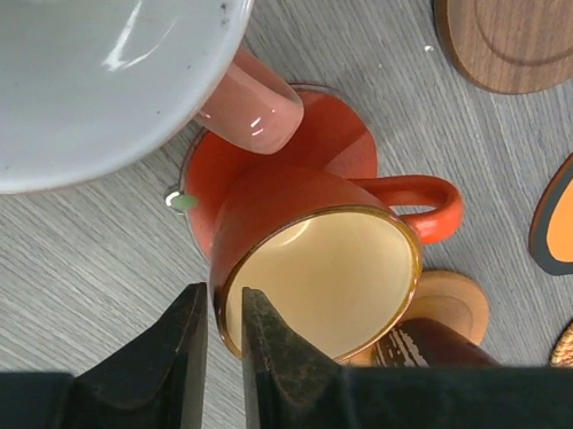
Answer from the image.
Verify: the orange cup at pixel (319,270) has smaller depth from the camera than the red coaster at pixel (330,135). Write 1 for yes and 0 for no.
1
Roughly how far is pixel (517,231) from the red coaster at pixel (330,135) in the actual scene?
The distance is about 12.2 centimeters.
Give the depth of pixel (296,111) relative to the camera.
Around 10.1 centimeters.
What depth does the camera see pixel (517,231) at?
Its depth is about 25.1 centimeters.
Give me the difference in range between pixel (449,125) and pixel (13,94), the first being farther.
Close to 12.0 centimeters.
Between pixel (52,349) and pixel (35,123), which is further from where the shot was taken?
Pixel (52,349) is further away.
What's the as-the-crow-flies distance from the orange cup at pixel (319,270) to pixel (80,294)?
~9.6 centimeters
